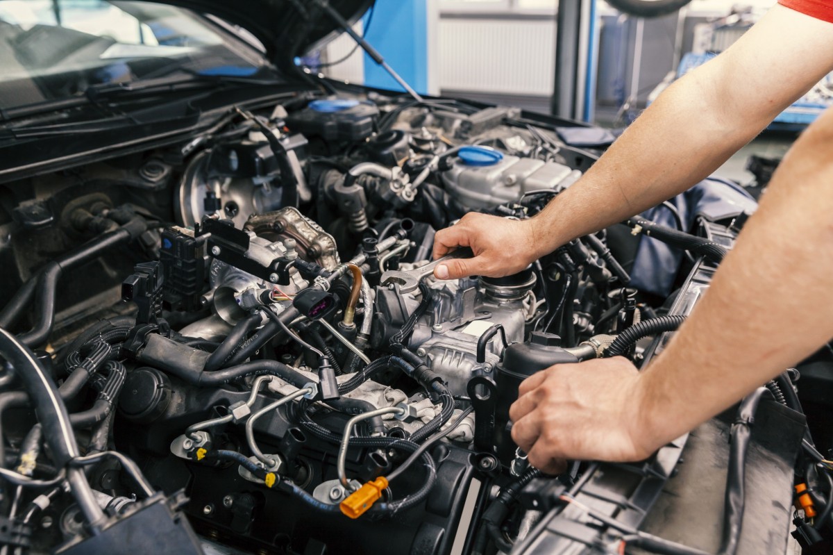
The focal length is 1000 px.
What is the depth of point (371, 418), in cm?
131.4
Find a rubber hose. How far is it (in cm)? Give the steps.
Location: (682, 239)
Endpoints: (628, 220), (725, 255)
Apparent size = √((725 - 628)² + (255 - 220)²) = 103 px
Physical size ≈ 16.8 cm
Depth = focal length · physical size / apparent size = 1000 · 16.8 / 103 = 163.1 cm
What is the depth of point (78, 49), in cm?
187.0
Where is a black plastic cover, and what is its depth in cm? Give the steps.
Location: (337, 122)
Endpoints: (287, 124), (375, 121)
Apparent size = √((375 - 287)² + (124 - 121)²) = 88 px
Physical size ≈ 17.9 cm
Depth = focal length · physical size / apparent size = 1000 · 17.9 / 88 = 203.4 cm
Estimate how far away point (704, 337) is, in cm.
104.6
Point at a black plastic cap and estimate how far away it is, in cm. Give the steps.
Location: (144, 395)
Endpoints: (128, 419), (159, 371)
Apparent size = √((159 - 128)² + (419 - 371)²) = 57 px
Physical size ≈ 7.8 cm
Depth = focal length · physical size / apparent size = 1000 · 7.8 / 57 = 136.8 cm
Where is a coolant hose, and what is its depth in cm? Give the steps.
Location: (642, 333)
Endpoints: (604, 351), (684, 316)
Apparent size = √((684 - 604)² + (351 - 316)²) = 87 px
Physical size ≈ 11.6 cm
Depth = focal length · physical size / apparent size = 1000 · 11.6 / 87 = 133.3 cm
